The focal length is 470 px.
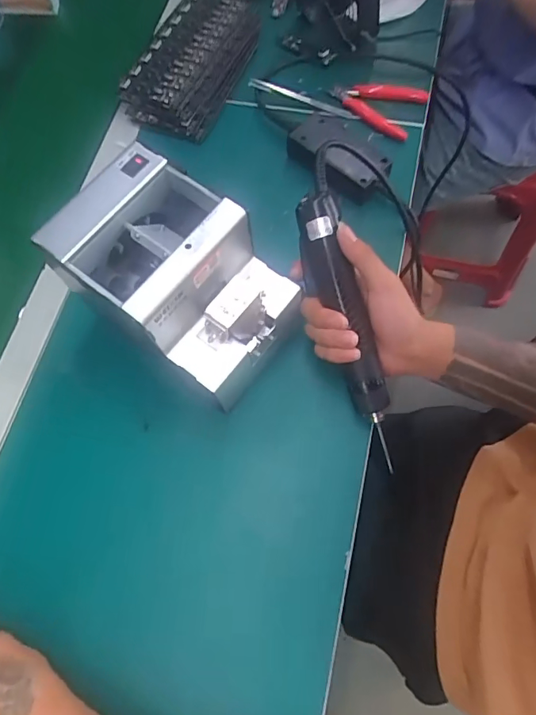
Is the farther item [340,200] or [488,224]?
[488,224]

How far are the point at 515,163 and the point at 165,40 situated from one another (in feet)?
1.85

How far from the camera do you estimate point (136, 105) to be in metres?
0.58

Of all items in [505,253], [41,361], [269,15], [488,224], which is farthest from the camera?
[488,224]

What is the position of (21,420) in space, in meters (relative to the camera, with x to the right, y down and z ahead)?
(-0.252, 0.064, 0.479)

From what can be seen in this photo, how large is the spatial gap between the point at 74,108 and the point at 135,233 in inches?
28.23

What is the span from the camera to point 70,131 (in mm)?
976

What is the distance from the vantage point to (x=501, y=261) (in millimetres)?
1086

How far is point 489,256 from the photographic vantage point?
1.36m

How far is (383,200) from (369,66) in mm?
203

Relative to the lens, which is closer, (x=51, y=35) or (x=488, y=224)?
(x=51, y=35)

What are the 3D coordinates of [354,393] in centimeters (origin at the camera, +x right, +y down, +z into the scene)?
(7.7, 3.2, 41.8)

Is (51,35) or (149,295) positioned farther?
(51,35)

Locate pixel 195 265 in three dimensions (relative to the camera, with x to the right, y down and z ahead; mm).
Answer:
(-55, -70, 357)

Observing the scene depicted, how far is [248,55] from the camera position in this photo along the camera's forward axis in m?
0.60

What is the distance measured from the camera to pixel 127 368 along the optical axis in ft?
1.63

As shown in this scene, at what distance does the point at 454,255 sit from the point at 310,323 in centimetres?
105.7

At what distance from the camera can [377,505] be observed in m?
0.57

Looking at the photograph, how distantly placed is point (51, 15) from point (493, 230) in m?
1.14

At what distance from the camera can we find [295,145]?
1.706 ft

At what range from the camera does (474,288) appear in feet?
3.89

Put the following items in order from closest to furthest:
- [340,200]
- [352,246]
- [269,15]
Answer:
[352,246], [340,200], [269,15]

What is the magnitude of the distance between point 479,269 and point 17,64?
0.99 metres
